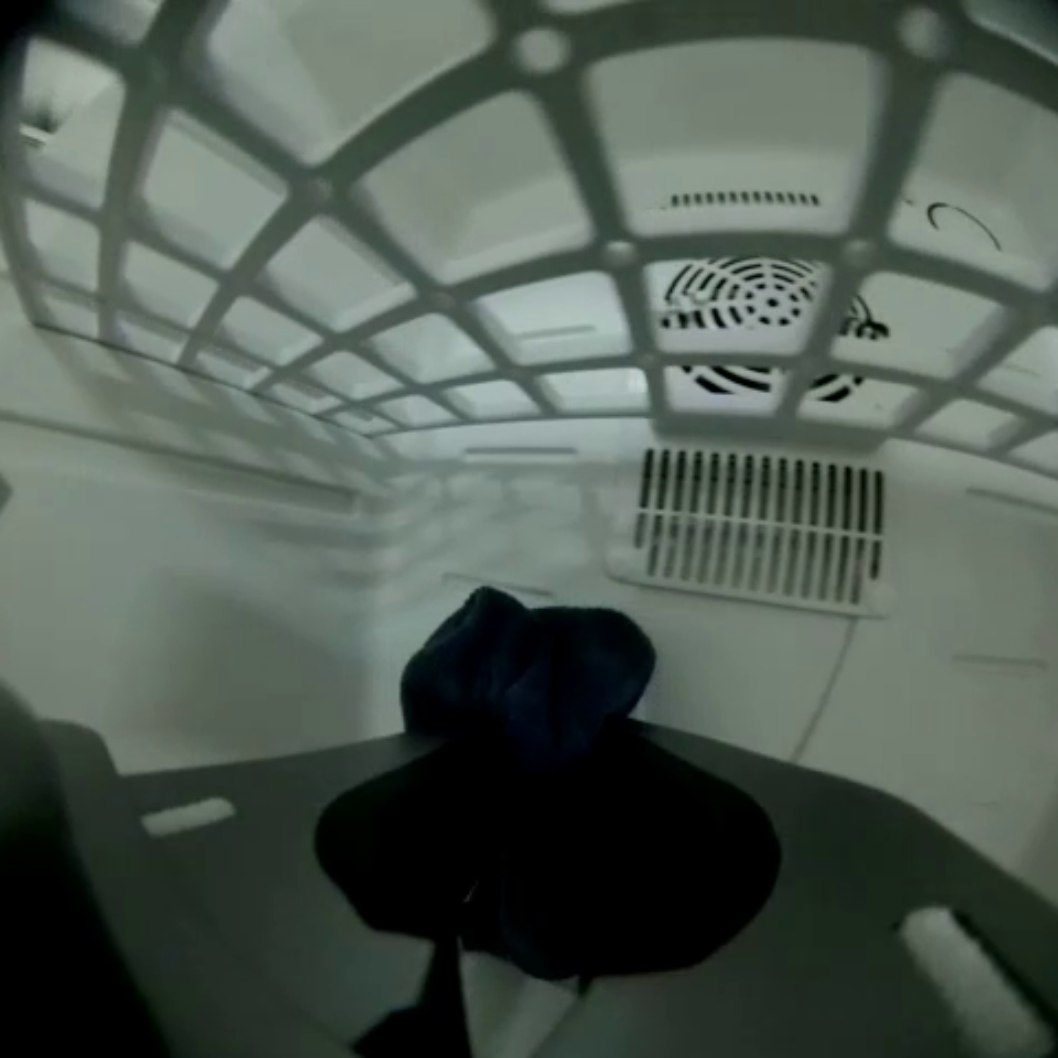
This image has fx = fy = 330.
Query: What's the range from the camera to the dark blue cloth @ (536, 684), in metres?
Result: 0.089 metres
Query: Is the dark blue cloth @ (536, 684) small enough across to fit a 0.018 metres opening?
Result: no
